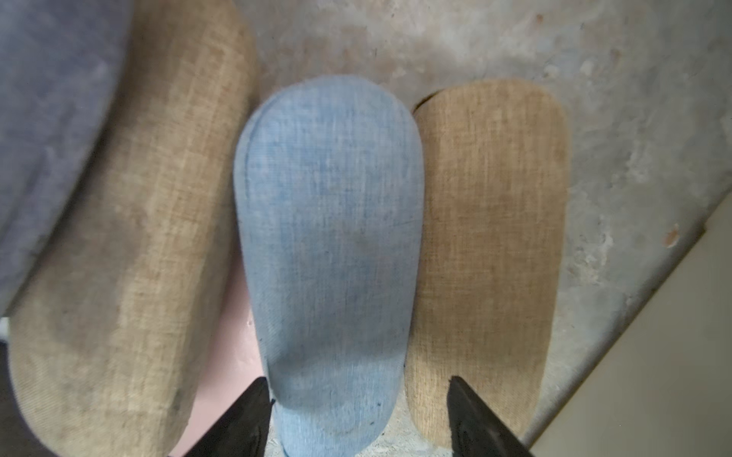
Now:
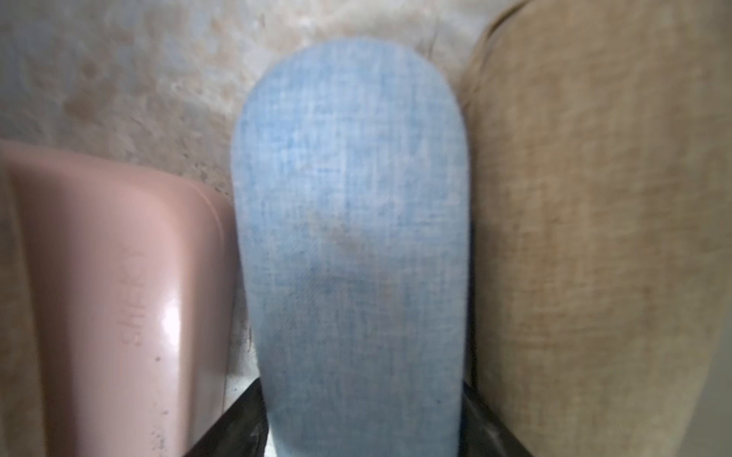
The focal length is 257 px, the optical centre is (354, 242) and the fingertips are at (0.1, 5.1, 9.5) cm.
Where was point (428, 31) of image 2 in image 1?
[480, 72]
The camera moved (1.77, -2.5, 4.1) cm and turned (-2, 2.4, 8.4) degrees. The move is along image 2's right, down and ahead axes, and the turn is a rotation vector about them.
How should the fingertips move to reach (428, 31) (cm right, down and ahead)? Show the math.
In image 1: (480, 72)
Lens distortion: small, but non-square pixels can throw off triangulation
Depth by eye ≈ 8.3 cm
Right of the camera ≈ 2.4 cm
Down from the camera ≈ -6.4 cm
From the fingertips = (right, down, depth) − fingertips = (2.4, -6.4, 8.3) − (0.1, 5.1, 9.5) = (2.3, -11.5, -1.2) cm
Between the fingers? no
